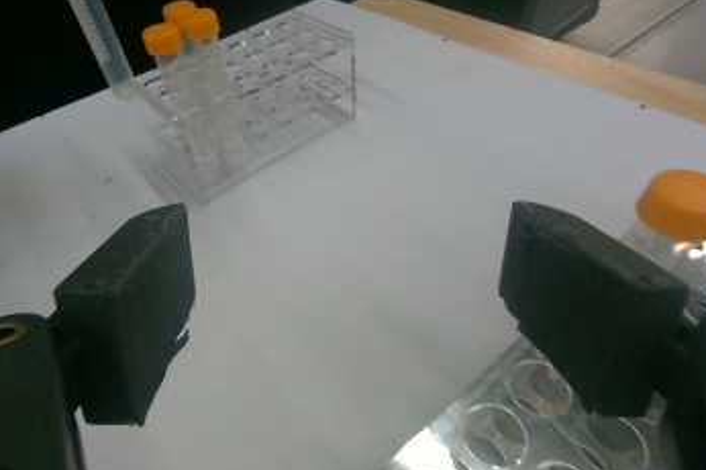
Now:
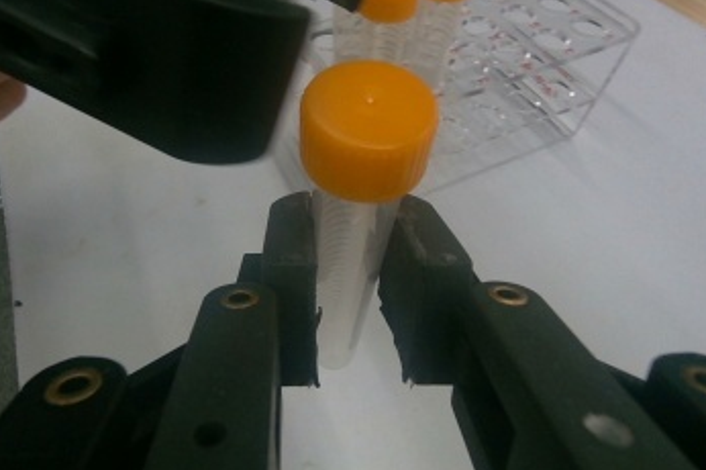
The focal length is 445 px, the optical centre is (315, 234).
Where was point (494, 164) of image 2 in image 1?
[297, 141]
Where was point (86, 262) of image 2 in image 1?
[8, 274]
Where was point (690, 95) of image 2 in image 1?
[425, 71]
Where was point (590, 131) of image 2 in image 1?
[362, 107]
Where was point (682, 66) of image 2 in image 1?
[420, 56]
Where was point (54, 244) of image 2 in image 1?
out of view
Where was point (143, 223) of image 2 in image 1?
[49, 239]
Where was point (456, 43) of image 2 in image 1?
[236, 66]
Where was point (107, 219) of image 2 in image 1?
[20, 244]
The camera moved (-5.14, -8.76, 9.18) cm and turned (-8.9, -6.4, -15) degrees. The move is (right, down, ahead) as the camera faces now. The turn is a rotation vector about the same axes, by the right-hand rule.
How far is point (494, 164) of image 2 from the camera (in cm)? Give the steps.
In image 1: (297, 141)
Lens distortion: small
Without the rotation = (297, 141) rotated by (8.9, 6.4, 15) degrees = (382, 71)
Disparity in x = 382 − 494 = -112 px
Pixels from centre = 382 − 315 = 67 px
Depth = (focal length × move right − pixels from centre × move ahead) ÷ disparity = (445 × (-5.14) − 67 × 9.18) ÷ (-112) = (-2287.3 − 615.06) ÷ (-112) = -2902.36 ÷ (-112) = 25.9 cm
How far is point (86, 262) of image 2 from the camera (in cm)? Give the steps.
In image 1: (8, 274)
Lens distortion: small
Without the rotation = (8, 274) rotated by (8.9, 6.4, 15) degrees = (82, 135)
Disparity in y = 135 − 262 = -127 px
Pixels from centre = 135 − 234 = -99 px
Depth = (focal length × move down − pixels from centre × move ahead) ÷ disparity = (445 × (-8.76) − (-99) × 9.18) ÷ (-127) = (-3898.2 − (-908.82)) ÷ (-127) = -2989.38 ÷ (-127) = 23.5 cm
